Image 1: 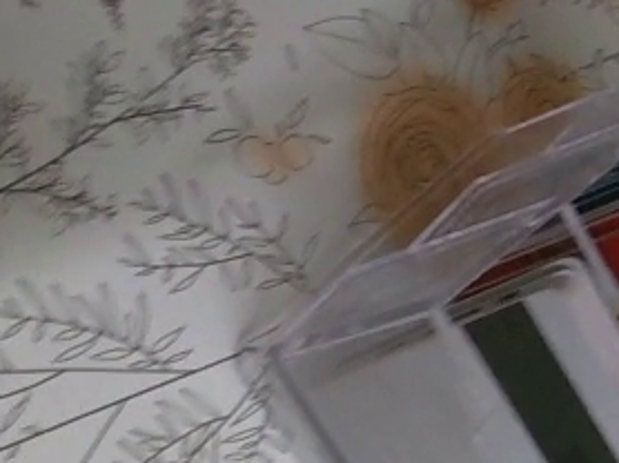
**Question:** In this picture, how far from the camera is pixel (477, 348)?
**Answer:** Roughly 6.5 in.

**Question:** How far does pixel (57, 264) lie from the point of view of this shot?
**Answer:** Its depth is about 6.5 in.

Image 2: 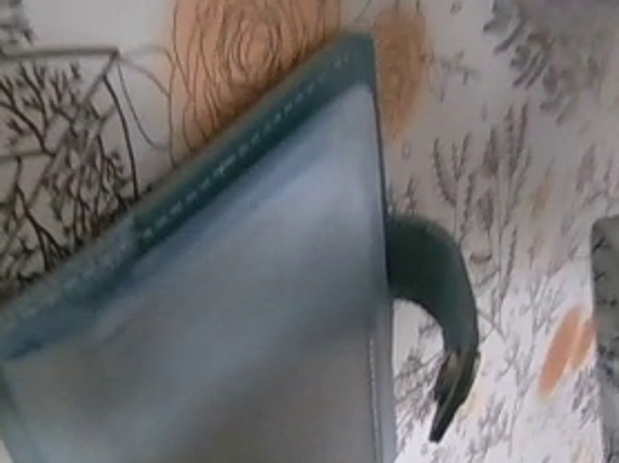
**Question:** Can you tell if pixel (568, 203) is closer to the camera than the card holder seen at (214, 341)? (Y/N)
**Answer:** N

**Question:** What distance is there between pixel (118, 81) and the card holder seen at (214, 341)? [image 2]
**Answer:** Around 1.8 in.

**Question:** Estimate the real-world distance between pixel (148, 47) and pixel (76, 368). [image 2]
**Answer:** I get 1.7 in.

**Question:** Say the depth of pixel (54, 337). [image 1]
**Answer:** 6.4 in.

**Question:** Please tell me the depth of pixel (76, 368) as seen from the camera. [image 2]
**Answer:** Estimated at 4.4 in.

